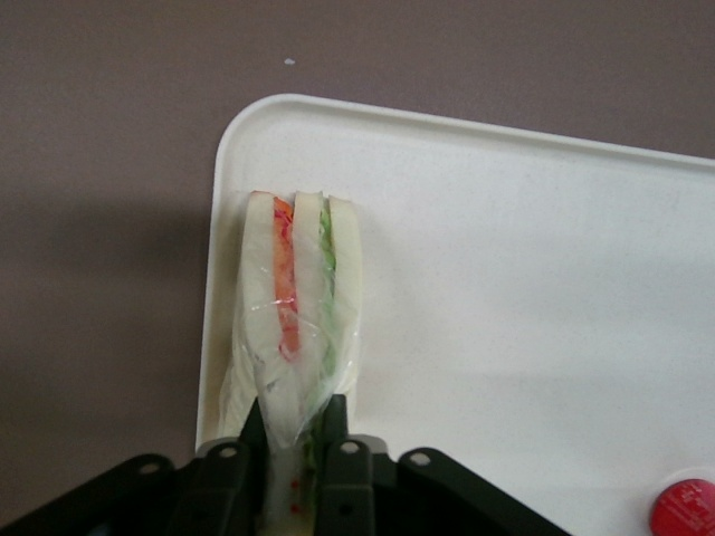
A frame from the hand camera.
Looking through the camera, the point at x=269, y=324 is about 14.7 centimetres away.
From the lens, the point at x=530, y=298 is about 22.9 centimetres away.
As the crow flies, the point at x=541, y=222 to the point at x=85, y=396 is 25.0 centimetres.
